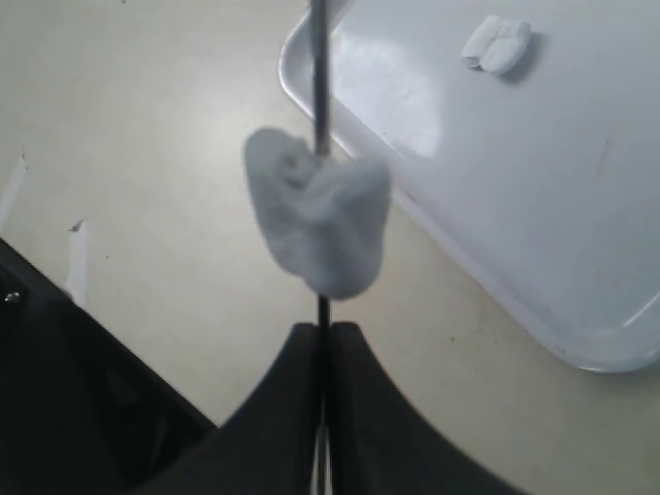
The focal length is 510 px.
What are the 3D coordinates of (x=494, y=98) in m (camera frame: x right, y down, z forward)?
(0.084, -0.065, 0.260)

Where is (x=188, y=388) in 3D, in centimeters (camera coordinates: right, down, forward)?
(-8.8, 10.1, 32.0)

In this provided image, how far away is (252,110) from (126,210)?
0.400 ft

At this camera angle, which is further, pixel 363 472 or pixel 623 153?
pixel 623 153

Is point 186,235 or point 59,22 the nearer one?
point 186,235

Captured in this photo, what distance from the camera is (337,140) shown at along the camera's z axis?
0.982 ft

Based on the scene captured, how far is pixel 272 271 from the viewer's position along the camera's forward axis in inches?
12.00

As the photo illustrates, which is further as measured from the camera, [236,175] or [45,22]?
[45,22]

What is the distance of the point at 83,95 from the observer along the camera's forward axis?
0.417 meters

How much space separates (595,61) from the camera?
241 millimetres

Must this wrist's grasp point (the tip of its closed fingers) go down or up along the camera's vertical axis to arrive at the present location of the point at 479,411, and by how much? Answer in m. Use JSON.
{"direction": "down", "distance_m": 0.055}

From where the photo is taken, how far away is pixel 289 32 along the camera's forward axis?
13.01 inches

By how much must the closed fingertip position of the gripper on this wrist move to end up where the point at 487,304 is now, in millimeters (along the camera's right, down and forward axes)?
(77, 6, 126)

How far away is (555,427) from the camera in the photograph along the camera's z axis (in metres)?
0.224

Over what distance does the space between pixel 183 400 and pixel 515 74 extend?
270 mm

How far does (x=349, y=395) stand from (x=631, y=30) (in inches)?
9.26

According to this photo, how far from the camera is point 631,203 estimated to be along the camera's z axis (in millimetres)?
224

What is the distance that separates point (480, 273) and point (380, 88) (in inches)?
4.73

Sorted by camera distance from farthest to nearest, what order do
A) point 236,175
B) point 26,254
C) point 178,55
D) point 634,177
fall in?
point 26,254 > point 178,55 > point 236,175 > point 634,177

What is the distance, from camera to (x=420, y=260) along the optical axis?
265mm

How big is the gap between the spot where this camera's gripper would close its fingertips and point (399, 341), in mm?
150

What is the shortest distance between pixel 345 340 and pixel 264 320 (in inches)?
8.02

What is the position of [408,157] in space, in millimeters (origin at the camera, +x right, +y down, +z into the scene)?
(44, -37, 277)

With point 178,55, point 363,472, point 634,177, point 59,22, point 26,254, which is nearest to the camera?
point 363,472

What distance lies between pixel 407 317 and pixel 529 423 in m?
0.072

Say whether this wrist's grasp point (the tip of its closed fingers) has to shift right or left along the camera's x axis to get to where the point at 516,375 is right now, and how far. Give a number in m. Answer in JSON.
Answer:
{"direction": "right", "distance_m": 0.087}

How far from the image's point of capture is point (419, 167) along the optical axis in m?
0.273
